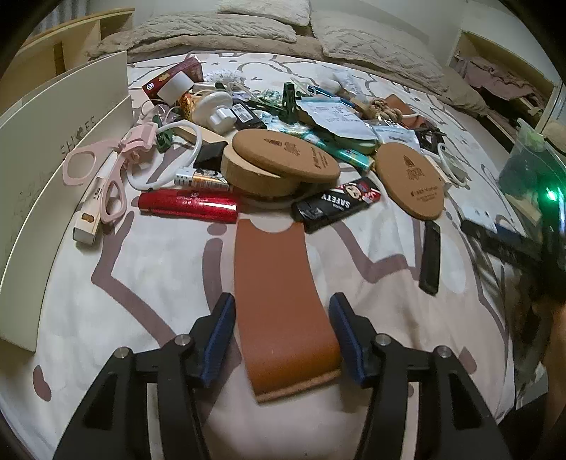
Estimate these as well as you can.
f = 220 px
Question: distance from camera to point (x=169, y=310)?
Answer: Around 10.8 cm.

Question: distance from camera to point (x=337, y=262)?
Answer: Around 14.1 cm.

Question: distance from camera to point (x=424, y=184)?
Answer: Around 19.3 cm.

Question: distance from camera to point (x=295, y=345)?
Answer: Around 9.2 cm.

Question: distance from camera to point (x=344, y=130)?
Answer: Around 20.1 cm.

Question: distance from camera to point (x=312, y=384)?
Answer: Around 9.0 cm.

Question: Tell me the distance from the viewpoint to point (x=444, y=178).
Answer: Around 20.9 cm.

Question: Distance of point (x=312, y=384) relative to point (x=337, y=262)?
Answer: Around 8.0 cm.

